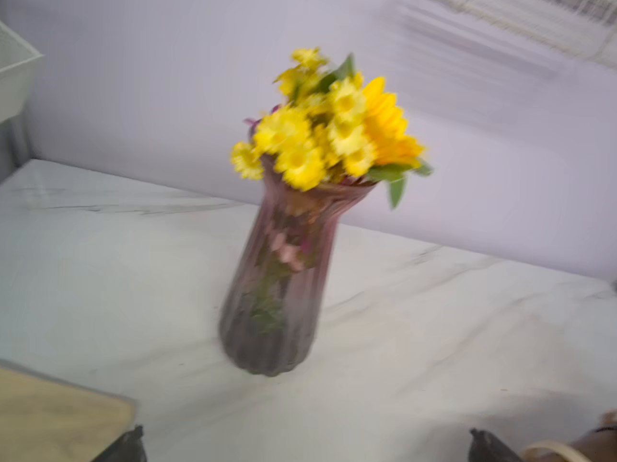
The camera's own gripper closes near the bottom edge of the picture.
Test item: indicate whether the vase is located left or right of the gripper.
Left.
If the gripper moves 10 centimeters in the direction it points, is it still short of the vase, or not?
Yep.
